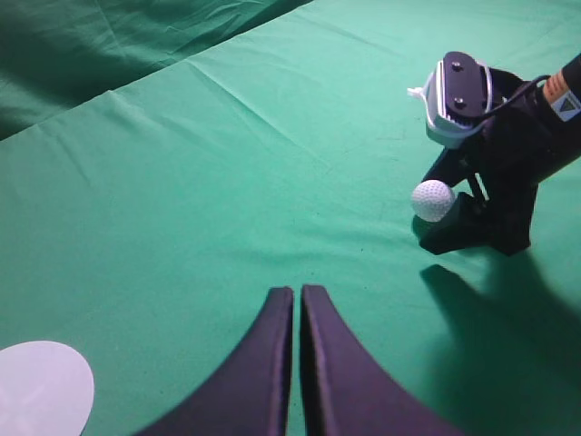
How far is the surface at (36, 416) to the surface at (56, 403)?
Answer:
1.6cm.
In this picture, how far from the camera is the surface at (56, 403)?
Answer:
35.4cm.
Camera distance of the surface at (493, 379)?
Answer:
33.1cm.
Could you check which is nearer to the camera, the surface at (54, 376) or the surface at (348, 113)?
Answer:
The surface at (54, 376).
Estimate depth: the surface at (136, 194).
Answer:
51.7cm.
Between the surface at (541, 69) and the surface at (36, 416), what's closest to the camera?
Answer:
The surface at (36, 416).
